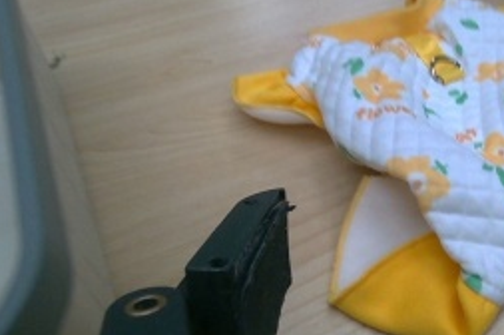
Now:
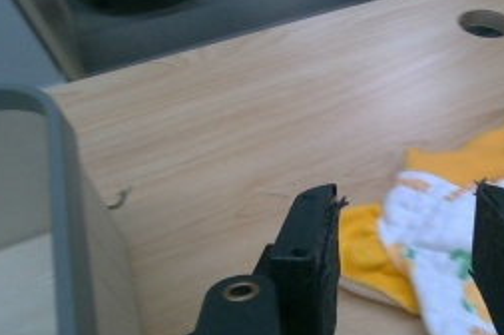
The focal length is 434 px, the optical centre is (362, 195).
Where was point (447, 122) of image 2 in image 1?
[355, 14]
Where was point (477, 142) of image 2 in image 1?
[373, 16]
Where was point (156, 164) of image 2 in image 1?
[90, 40]
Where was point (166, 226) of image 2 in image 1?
[99, 80]
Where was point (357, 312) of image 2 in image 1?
[265, 132]
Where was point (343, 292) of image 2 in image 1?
[254, 120]
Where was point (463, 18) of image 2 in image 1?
out of view
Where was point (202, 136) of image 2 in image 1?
[134, 21]
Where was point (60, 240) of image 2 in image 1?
out of view
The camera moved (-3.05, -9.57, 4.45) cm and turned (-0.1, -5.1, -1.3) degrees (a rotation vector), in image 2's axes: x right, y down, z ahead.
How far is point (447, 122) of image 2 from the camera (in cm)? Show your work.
Match in image 1: (355, 14)
Lens distortion: small
With the camera's turn undone = (355, 14) rotated by (0.1, 5.1, 1.3) degrees = (398, 13)
Shift in y = 13 - 122 = -109 px
Pixels from centre = 13 - 195 = -182 px
Depth = (focal length * move down - pixels from centre * move ahead) / shift = (434 * (-9.57) - (-182) * 4.45) / (-109) = (-4153.38 - (-809.9)) / (-109) = -3343.48 / (-109) = 30.7 cm
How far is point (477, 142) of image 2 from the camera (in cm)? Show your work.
Match in image 1: (373, 16)
Lens distortion: small
With the camera's turn undone = (373, 16) rotated by (0.1, 5.1, 1.3) degrees = (416, 15)
Shift in y = 15 - 142 = -127 px
Pixels from centre = 15 - 195 = -180 px
Depth = (focal length * move down - pixels from centre * move ahead) / shift = (434 * (-9.57) - (-180) * 4.45) / (-127) = (-4153.38 - (-801)) / (-127) = -3352.38 / (-127) = 26.4 cm
